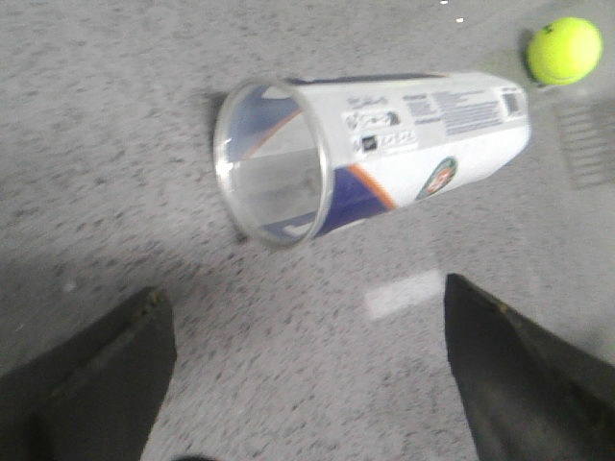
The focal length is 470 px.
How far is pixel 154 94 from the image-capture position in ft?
0.716

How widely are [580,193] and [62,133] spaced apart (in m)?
0.481

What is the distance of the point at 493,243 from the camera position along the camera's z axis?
0.369 m

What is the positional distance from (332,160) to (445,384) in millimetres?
197

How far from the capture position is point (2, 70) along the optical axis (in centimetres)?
18.2

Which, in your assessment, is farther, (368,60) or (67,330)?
(368,60)

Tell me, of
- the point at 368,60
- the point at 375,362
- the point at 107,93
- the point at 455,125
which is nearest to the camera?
the point at 107,93

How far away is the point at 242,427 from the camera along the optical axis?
213 mm

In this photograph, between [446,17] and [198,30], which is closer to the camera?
[198,30]

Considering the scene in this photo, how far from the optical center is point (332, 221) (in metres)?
0.194

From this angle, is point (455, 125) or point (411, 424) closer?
point (455, 125)

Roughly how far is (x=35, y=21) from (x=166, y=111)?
0.061m

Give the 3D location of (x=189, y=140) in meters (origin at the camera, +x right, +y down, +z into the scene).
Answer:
(-0.056, -0.032, 0.224)

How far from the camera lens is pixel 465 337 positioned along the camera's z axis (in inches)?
4.08

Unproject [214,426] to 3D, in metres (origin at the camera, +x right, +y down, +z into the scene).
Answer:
(-0.040, 0.094, 0.205)

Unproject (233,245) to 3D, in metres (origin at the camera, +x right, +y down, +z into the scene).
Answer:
(-0.036, 0.018, 0.227)

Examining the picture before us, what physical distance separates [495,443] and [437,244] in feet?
0.803

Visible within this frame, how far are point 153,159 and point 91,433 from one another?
0.499 feet

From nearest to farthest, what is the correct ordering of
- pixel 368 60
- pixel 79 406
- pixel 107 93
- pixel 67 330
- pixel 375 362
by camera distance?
pixel 79 406, pixel 67 330, pixel 107 93, pixel 375 362, pixel 368 60

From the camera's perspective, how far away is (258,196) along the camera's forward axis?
0.788 feet

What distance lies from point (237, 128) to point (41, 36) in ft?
0.290

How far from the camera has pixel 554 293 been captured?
41.4cm

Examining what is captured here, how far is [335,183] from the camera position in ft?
0.592
